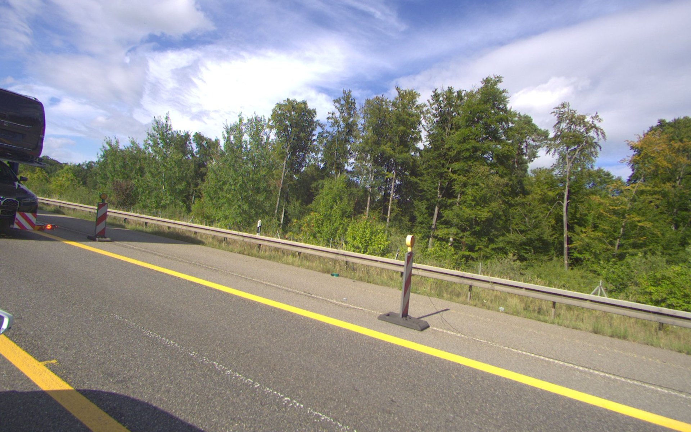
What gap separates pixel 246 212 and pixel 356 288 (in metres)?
22.3

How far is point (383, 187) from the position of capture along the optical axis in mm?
63497

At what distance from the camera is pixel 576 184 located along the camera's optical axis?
146ft

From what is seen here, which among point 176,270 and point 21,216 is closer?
point 176,270

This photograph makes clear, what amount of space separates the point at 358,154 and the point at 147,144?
1901 inches

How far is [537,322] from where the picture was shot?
25.4 ft

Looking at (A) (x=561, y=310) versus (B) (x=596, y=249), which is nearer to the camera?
(A) (x=561, y=310)

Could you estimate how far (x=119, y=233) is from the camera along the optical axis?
14.9m

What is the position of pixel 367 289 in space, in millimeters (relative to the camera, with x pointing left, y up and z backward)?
(-516, -1572, -9136)

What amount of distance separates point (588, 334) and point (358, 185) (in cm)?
6037

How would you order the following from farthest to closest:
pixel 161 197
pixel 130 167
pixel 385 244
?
1. pixel 130 167
2. pixel 161 197
3. pixel 385 244

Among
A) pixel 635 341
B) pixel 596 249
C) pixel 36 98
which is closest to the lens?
pixel 635 341

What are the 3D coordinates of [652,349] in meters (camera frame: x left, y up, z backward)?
(-5.72, -2.23, -6.65)

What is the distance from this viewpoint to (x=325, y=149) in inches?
2608

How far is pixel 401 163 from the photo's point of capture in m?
59.5

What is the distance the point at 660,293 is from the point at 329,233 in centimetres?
1597

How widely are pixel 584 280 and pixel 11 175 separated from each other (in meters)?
23.9

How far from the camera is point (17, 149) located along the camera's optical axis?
952 cm

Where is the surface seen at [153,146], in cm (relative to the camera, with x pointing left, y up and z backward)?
(2003, 784, -3674)

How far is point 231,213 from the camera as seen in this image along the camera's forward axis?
28.5 metres

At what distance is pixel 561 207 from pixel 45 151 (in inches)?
2201

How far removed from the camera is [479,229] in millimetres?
36432

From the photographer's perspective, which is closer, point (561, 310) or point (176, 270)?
point (176, 270)
